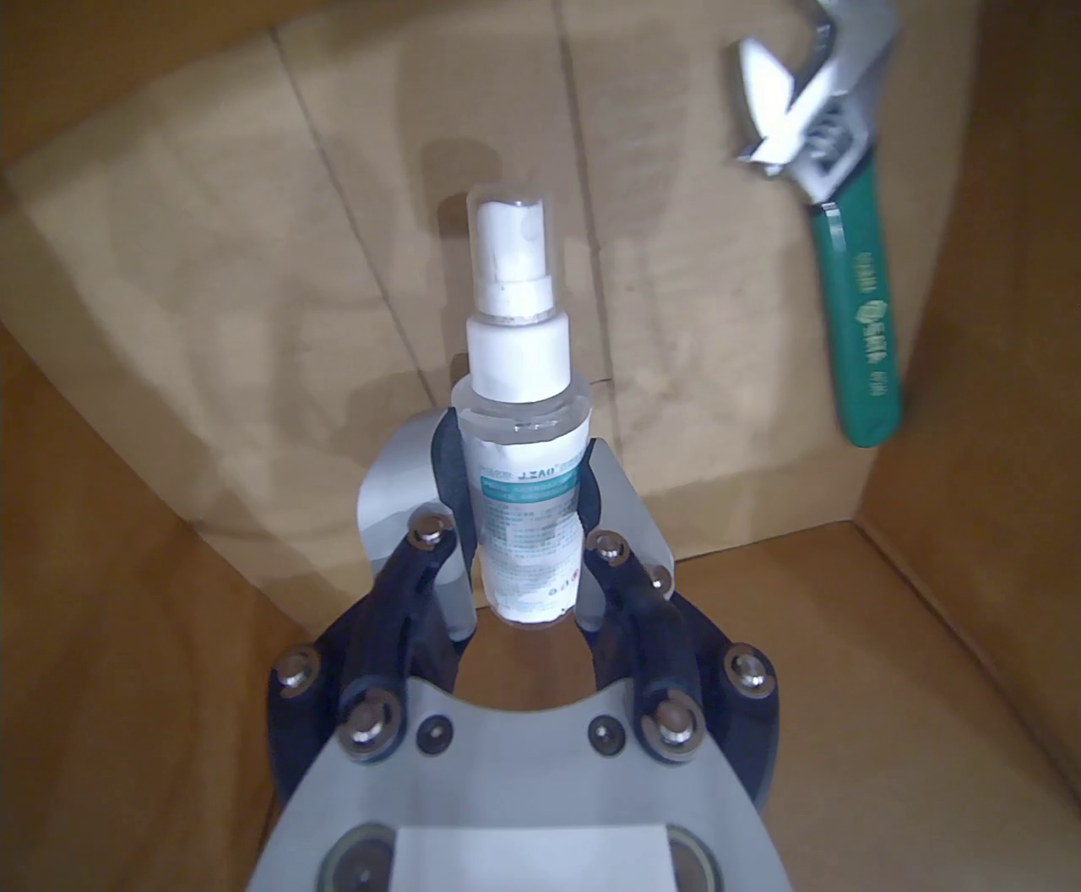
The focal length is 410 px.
Toward the small white spray bottle near (x=524, y=407): must the green-handled adjustable wrench near (x=812, y=119) shift left or right in the frame?

left

Is the small white spray bottle near (x=524, y=407) slimmer than 0.8 inches? (Y/N)

N

To land on the small white spray bottle near (x=524, y=407), should the green-handled adjustable wrench near (x=812, y=119) move up or down on screen?

down

